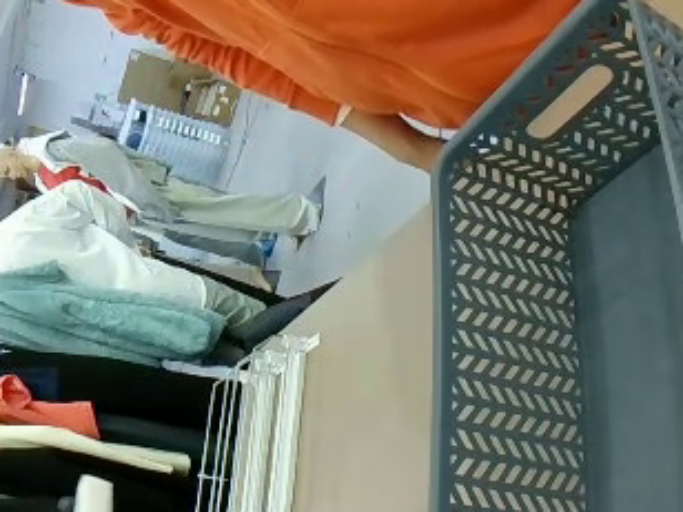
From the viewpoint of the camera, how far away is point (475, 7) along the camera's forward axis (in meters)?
0.638

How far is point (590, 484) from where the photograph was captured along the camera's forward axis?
0.487 meters

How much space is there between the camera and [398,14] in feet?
2.093

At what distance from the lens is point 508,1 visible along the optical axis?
634mm

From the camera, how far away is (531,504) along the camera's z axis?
1.498ft
